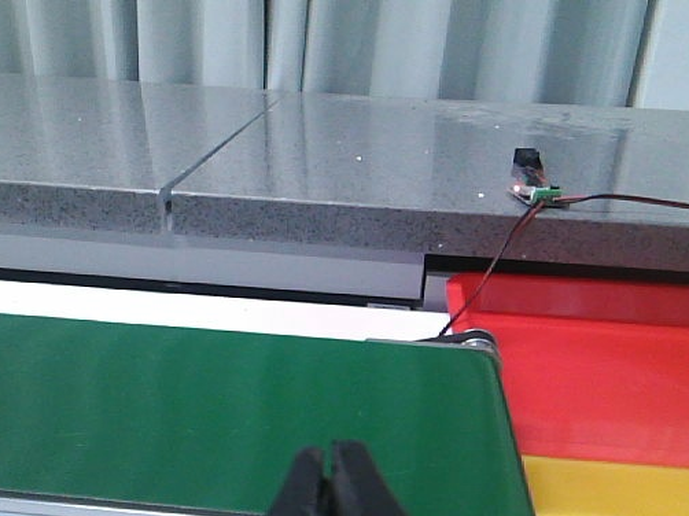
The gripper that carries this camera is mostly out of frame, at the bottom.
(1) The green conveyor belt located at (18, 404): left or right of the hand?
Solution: left
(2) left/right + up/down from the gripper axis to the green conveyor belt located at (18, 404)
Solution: 15.2 cm to the left, 8.5 cm down
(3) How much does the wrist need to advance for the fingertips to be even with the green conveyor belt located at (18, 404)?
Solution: roughly 19.3 cm
